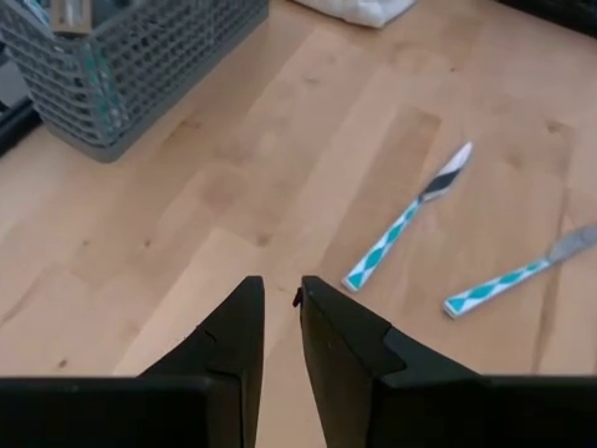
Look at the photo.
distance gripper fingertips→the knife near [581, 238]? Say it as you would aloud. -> Four hundred thirteen millimetres.
